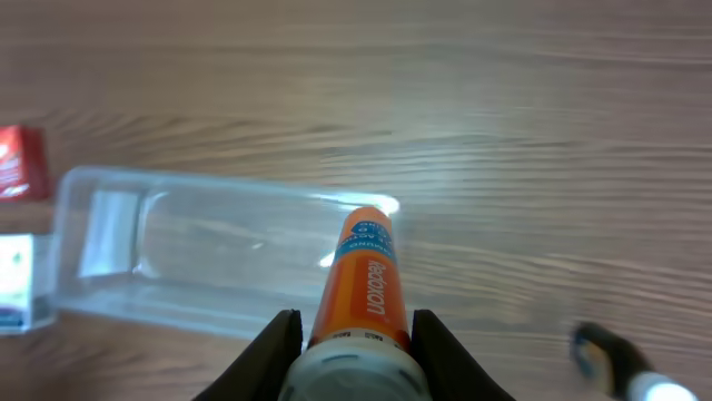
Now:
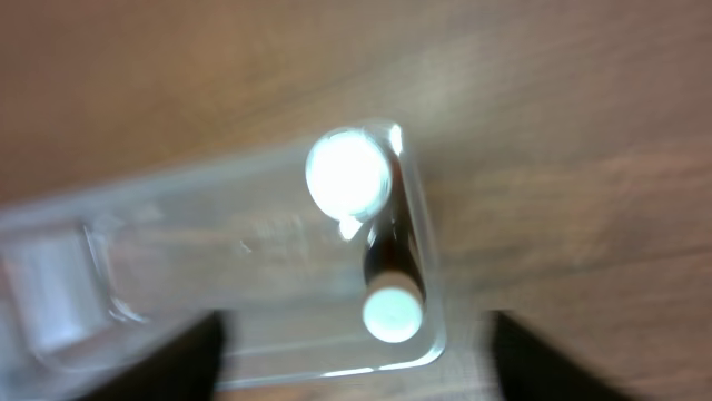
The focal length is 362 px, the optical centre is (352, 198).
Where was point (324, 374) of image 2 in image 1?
hidden
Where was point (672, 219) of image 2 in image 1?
[574, 308]
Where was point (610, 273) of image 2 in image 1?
[527, 336]
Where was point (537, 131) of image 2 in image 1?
[499, 224]
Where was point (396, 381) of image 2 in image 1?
hidden
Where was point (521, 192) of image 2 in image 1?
[479, 262]
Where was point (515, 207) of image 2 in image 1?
[473, 272]
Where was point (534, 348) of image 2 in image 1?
on the gripper
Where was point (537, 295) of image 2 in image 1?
[475, 340]
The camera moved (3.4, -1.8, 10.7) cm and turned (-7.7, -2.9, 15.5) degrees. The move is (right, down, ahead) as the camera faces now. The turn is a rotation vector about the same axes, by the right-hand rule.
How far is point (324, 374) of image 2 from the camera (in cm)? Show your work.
Match in image 1: hidden, so can't triangulate
Depth by eye ≈ 31.2 cm
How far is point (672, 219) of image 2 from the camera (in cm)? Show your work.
Match in image 1: (574, 308)
Lens distortion: small
Without the rotation = (574, 308) rotated by (7.7, 2.9, -15.5) degrees = (610, 194)
Shift in x = 610 - 672 = -62 px
Pixels from centre = 610 - 352 = 258 px
Depth = (focal length · move right - pixels from centre · move ahead) / shift = (362 · 3.4 - 258 · 10.7) / (-62) = (1230.8 - 2760.6) / (-62) = -1529.8 / (-62) = 24.7 cm
